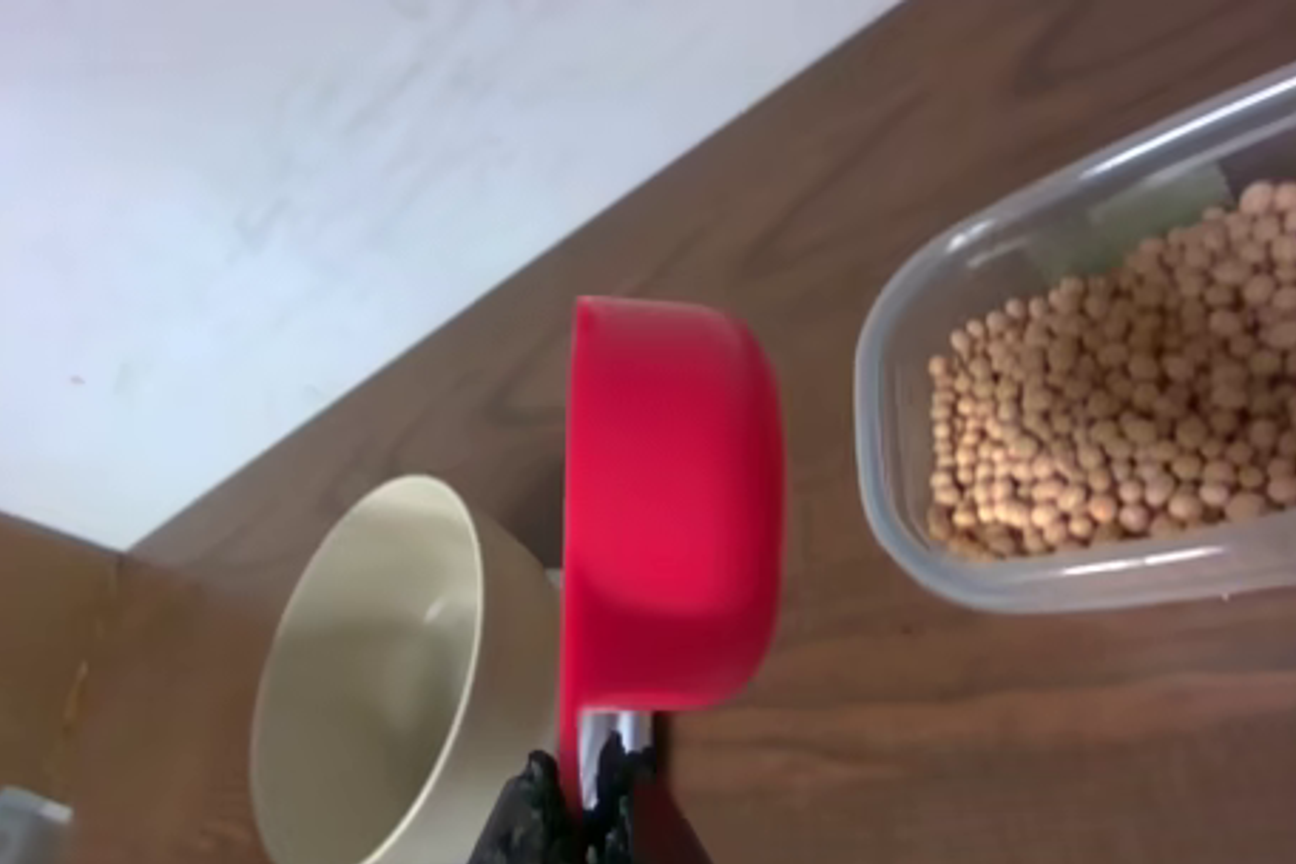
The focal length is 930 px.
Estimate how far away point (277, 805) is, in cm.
39.7
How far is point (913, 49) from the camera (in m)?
0.410
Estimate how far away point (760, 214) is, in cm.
44.8
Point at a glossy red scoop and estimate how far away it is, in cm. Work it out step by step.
Position in the image: (675, 459)
Opposite edges: (567, 524), (780, 531)
Size in pixels = sqrt((780 - 567)^2 + (531 - 524)^2) = 213 px
True size ≈ 2.2 cm
Depth = focal length * true size / size in pixels = 930 * 2.2 / 213 = 9.6 cm
